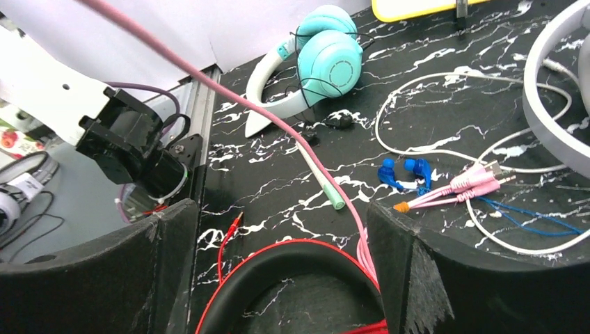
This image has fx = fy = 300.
I want to know the distance between the gripper fingertips and the white headphones at x=566, y=147. Round it. Don't use digits.
Twenty-three centimetres.
Fingertips to the padded ear cup at x=330, y=55, what's the distance? Round it. Don't use digits.
Twenty-seven centimetres.
